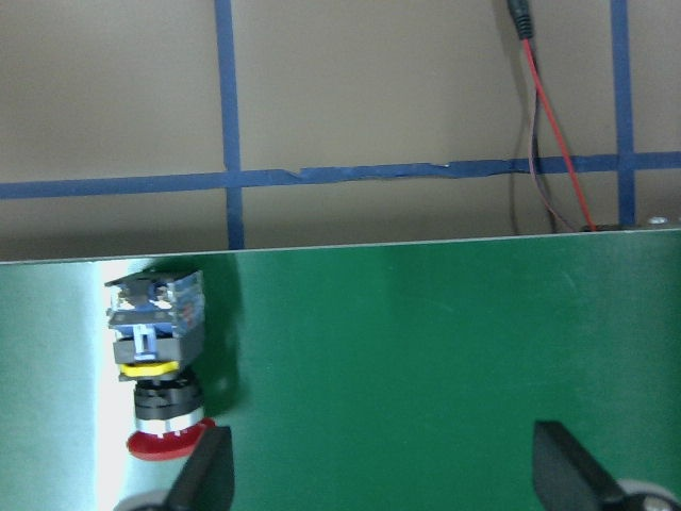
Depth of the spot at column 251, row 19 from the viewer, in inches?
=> 11.8 in
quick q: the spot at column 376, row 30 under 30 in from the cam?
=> yes
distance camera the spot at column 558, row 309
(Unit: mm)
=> 230 mm
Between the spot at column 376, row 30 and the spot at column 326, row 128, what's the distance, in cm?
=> 6.5 cm
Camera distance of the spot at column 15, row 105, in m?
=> 0.307 m
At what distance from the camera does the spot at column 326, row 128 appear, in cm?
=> 30.2 cm
